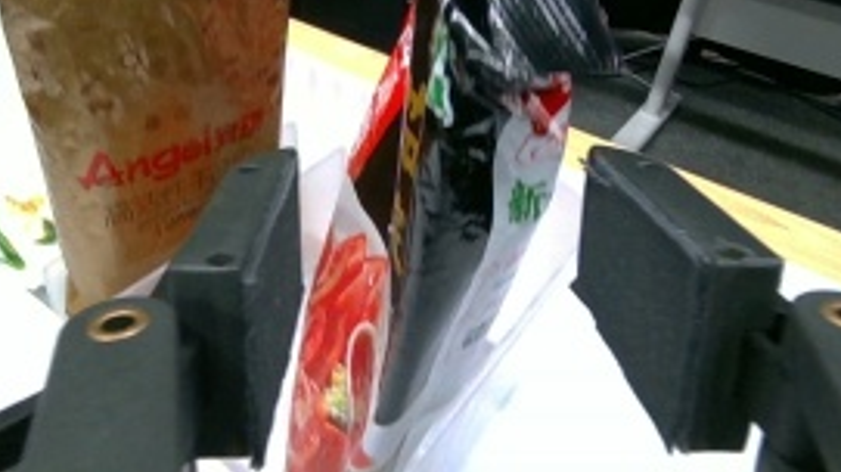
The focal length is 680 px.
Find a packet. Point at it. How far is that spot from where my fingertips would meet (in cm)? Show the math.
Where the fingertips would meet: pixel (437, 191), depth ≈ 11.2 cm
Packet: pixel (144, 17), depth ≈ 18.7 cm
Forward = object depth − fingertip depth = 18.7 − 11.2 = 7.5 cm
Right of the fingertips ≈ -7.5 cm
Down from the fingertips ≈ -4.4 cm
Distance = √(forward² + right² + down²) = √(7.5² + (-7.5)² + (-4.4)²) = 11.5 cm
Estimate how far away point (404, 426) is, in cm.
15.1
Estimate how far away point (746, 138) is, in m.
1.667
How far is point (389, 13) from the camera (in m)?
1.682
